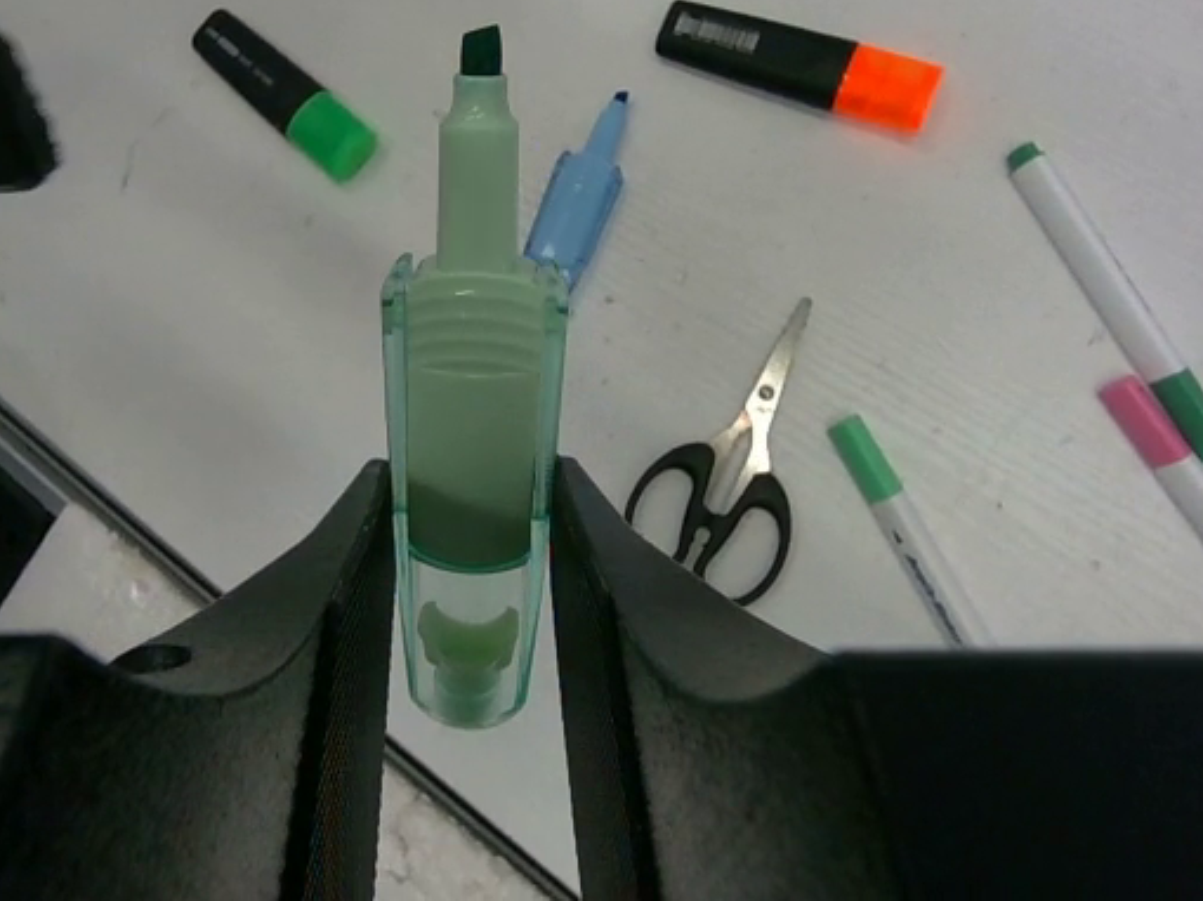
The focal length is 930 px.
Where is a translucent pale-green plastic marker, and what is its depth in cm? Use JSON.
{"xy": [472, 321], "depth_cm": 12.3}
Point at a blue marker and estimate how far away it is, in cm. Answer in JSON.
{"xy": [583, 192], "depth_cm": 35.9}
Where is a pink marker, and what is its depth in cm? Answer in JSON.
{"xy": [1128, 399], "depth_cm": 30.8}
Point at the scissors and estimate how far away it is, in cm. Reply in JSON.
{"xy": [751, 489], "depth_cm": 33.5}
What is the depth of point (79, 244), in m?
0.43
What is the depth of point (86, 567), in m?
0.39
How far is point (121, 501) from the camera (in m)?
0.40
